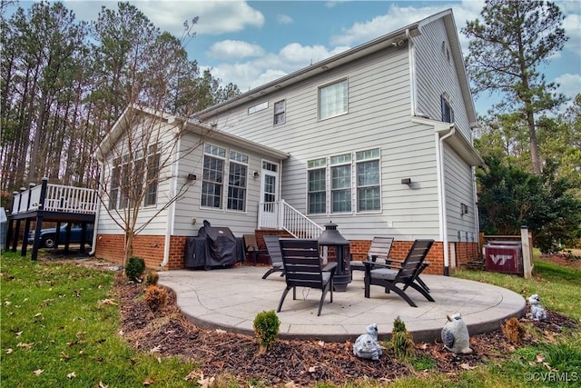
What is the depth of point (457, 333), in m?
2.75
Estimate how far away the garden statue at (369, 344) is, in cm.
253.9
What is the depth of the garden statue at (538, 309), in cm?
378.6
